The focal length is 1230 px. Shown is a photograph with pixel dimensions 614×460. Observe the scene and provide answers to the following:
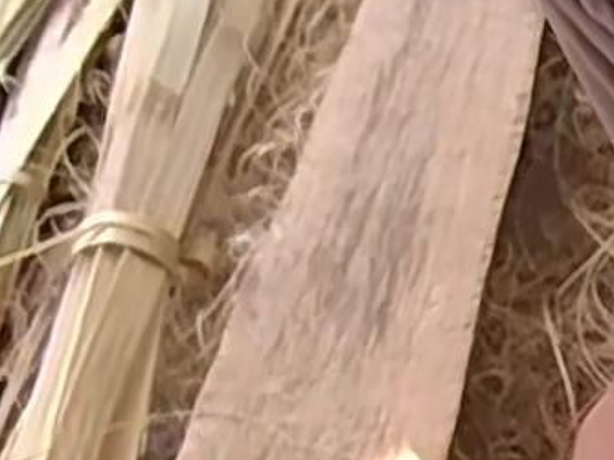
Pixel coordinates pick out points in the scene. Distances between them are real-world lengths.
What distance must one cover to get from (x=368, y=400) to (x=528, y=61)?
0.289 meters

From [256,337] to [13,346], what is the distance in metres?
0.195

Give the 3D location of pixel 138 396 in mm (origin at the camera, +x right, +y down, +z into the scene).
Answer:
(-86, 86, 634)

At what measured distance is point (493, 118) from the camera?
72.8 cm

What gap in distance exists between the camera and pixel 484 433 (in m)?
0.685

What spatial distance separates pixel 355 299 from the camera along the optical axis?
0.637 metres

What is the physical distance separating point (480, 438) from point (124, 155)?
0.266m

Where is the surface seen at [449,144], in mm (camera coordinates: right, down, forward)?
(83, -50, 715)

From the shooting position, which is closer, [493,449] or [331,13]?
[493,449]

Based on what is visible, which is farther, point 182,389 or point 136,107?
point 136,107

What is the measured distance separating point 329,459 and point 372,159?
212 millimetres

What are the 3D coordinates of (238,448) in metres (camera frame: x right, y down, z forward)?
(-0.032, 0.102, 0.571)

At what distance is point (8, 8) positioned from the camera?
0.957 metres

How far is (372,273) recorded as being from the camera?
646mm

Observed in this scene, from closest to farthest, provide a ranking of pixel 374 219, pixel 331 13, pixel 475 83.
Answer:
1. pixel 374 219
2. pixel 475 83
3. pixel 331 13

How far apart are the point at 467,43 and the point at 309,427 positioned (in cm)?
31.8

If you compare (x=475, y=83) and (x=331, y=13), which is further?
(x=331, y=13)

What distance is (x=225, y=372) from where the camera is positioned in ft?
2.019

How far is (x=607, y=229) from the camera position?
0.748 metres

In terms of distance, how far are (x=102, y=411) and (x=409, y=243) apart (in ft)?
0.599

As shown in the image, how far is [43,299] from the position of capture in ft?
2.526

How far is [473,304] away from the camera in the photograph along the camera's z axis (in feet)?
2.066

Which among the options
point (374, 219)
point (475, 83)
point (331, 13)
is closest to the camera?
point (374, 219)
